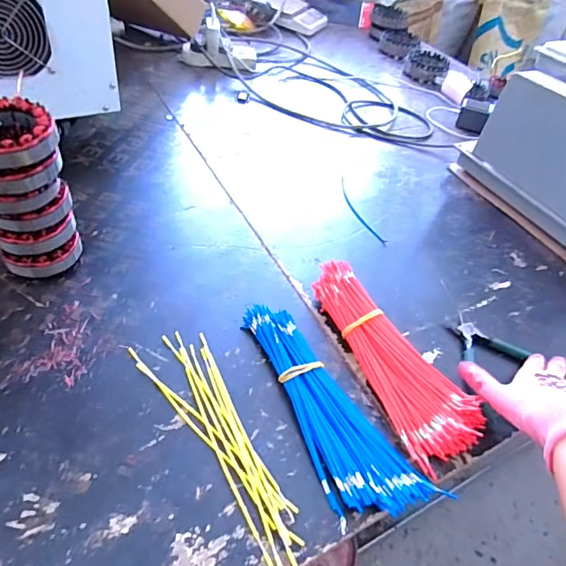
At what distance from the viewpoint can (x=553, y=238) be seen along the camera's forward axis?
72.4 cm

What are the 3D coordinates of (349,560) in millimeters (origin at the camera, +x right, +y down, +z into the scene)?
(104, 436, 699)

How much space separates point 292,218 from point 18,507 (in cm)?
48.1

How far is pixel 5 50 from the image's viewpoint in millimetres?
578

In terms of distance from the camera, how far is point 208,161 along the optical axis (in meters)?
0.74

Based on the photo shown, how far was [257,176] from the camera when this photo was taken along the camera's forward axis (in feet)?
2.43

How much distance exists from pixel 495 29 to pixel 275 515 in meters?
2.10

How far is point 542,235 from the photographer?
2.407 ft

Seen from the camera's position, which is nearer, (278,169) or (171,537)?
(171,537)

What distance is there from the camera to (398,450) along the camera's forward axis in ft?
1.45

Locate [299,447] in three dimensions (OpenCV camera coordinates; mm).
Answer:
(16, 160, 433)

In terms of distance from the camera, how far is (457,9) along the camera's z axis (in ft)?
5.77

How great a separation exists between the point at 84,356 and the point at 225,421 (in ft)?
0.56

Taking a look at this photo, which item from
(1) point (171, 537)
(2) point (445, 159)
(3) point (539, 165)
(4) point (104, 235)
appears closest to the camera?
(1) point (171, 537)

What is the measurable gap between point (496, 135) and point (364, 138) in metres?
0.25

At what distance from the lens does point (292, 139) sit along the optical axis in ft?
2.82

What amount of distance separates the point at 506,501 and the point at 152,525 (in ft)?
3.00

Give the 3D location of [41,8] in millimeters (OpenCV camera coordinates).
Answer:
(-318, -361, 572)

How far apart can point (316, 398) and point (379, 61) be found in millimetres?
1076

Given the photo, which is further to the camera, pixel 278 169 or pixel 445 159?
pixel 445 159

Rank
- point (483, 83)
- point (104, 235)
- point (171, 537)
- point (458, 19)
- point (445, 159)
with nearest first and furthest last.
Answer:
point (171, 537) → point (104, 235) → point (445, 159) → point (483, 83) → point (458, 19)

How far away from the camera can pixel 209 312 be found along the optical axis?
21.03 inches

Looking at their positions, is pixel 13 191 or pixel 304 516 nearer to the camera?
pixel 304 516
